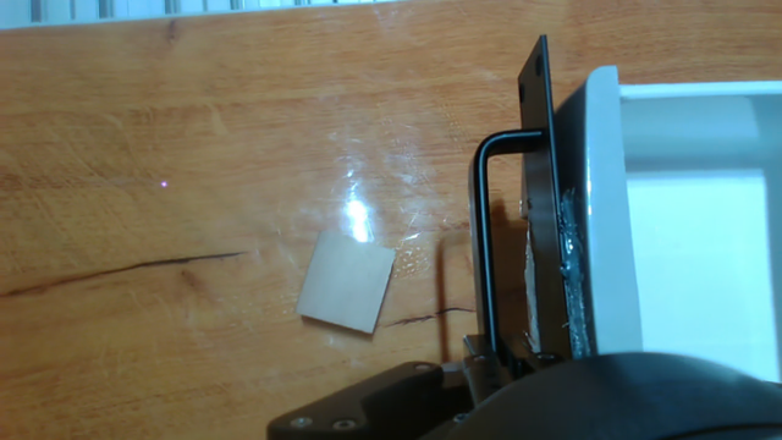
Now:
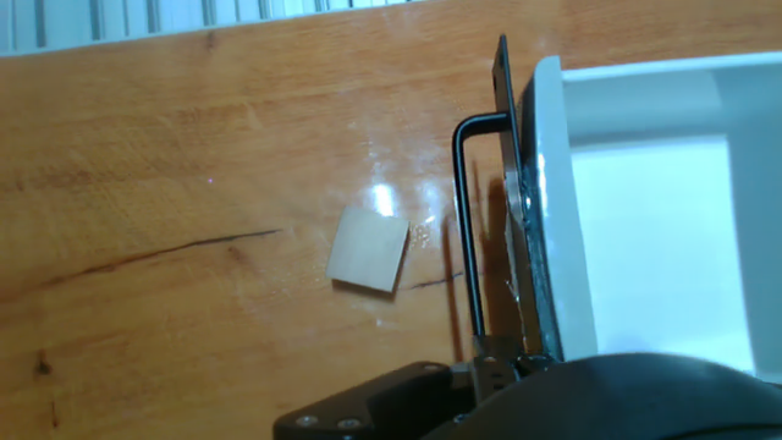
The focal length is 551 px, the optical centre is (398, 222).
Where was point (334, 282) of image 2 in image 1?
[304, 318]
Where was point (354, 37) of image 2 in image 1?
[338, 36]
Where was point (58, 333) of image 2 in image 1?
out of view
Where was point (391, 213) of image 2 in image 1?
[372, 238]
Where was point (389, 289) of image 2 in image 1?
[369, 329]
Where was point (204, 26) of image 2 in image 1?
[165, 14]
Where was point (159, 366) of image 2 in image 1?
[93, 408]
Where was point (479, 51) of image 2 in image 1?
[476, 61]
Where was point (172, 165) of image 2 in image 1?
[119, 172]
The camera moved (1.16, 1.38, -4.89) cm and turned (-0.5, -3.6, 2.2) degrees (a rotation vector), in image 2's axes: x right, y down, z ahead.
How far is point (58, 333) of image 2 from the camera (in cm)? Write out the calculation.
In image 1: out of view, so can't triangulate
Depth by eye ≈ 40.9 cm
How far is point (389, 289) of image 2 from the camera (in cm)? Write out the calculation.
In image 1: (369, 329)
Lens distortion: small
Without the rotation = (369, 329) rotated by (0.5, 3.6, -2.2) degrees = (408, 324)
Disparity in y = 324 - 289 = 35 px
Pixels from centre = 324 - 222 = 102 px
Depth = (focal length × move down - pixels from centre × move ahead) / disparity = (551 × 1.38 - 102 × (-4.89)) / 35 = (760.38 - (-498.78)) / 35 = 1259.16 / 35 = 36.0 cm
